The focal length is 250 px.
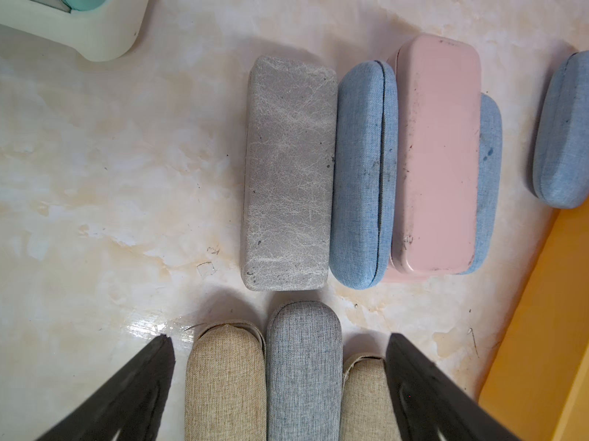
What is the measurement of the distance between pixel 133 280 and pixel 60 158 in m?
0.10

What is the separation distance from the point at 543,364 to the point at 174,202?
34.7 cm

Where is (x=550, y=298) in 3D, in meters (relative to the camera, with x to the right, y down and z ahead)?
(0.249, 0.072, 0.265)

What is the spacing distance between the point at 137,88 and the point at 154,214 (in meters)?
0.09

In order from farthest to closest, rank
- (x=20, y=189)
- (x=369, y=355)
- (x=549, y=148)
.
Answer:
1. (x=549, y=148)
2. (x=369, y=355)
3. (x=20, y=189)

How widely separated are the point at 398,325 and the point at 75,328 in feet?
0.90

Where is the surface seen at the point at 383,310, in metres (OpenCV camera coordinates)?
(0.084, 0.081, 0.248)

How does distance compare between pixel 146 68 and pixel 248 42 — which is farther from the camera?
pixel 248 42

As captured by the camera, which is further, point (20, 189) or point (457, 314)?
point (457, 314)

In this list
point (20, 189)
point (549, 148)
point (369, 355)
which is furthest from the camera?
point (549, 148)

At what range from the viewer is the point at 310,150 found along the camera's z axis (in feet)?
0.59

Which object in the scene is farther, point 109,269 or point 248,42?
point 248,42

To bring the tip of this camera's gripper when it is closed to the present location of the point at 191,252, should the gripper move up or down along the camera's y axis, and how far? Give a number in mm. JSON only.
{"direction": "up", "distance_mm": 24}

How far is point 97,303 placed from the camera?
17.1 cm

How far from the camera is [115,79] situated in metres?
0.17

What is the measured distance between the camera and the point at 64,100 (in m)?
0.16

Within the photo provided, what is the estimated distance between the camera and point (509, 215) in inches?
11.48

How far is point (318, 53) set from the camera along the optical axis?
0.703 ft

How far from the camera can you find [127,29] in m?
0.15

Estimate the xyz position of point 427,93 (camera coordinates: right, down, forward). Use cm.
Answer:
(9.1, -8.2, 17.7)

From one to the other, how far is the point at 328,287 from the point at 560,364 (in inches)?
8.03

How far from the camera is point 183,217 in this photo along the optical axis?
186 millimetres

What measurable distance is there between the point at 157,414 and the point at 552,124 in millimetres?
401

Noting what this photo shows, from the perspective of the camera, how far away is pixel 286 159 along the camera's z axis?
0.575ft

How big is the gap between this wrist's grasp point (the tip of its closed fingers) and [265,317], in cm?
12.1

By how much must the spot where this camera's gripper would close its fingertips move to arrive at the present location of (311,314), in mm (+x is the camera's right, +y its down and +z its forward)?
(21, 19, 96)

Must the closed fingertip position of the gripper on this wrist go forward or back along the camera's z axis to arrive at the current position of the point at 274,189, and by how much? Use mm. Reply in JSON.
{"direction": "forward", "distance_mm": 77}
